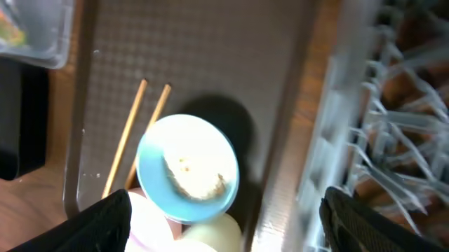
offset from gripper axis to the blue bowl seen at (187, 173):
Left 44 mm, then down 102 mm.
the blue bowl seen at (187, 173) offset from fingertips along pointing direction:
160 mm.
